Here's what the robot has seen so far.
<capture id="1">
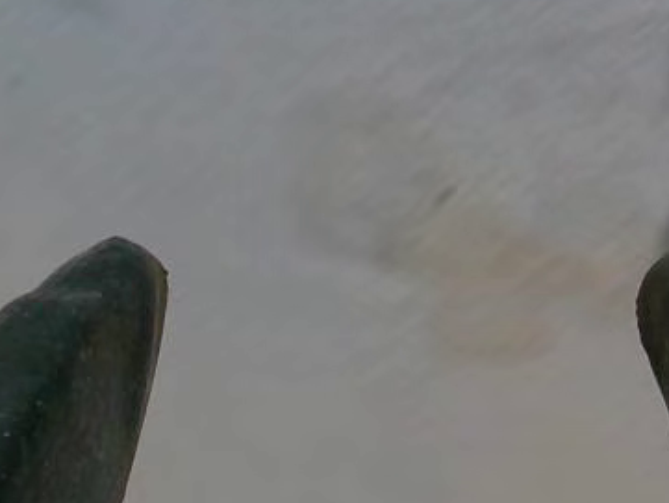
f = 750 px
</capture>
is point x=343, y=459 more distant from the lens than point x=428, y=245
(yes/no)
Yes
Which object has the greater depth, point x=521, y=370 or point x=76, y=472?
point x=521, y=370
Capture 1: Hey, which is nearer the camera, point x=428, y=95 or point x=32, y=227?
point x=428, y=95
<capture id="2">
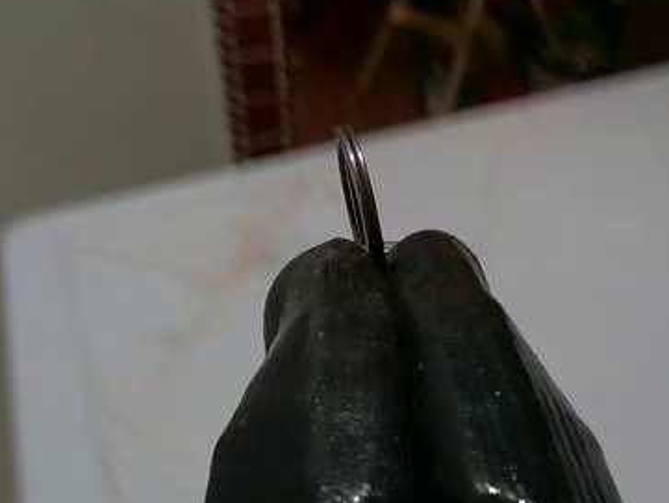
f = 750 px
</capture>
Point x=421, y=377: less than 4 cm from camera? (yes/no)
No
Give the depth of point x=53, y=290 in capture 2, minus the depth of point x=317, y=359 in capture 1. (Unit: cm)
12.5
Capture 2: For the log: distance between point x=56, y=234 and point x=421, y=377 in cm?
39.9
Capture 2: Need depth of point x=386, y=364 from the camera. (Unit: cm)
6.9
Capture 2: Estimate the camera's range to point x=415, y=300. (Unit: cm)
7.9
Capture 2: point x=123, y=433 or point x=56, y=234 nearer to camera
point x=123, y=433
